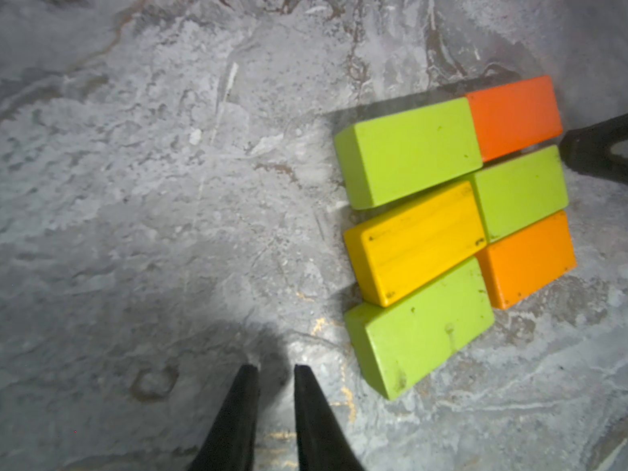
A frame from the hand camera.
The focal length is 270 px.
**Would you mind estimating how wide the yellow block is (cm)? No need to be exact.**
3 centimeters

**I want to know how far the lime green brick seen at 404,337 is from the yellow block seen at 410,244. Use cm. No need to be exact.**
3 centimeters

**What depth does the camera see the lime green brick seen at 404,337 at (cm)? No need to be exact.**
10 centimeters

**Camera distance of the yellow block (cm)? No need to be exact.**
10 centimeters

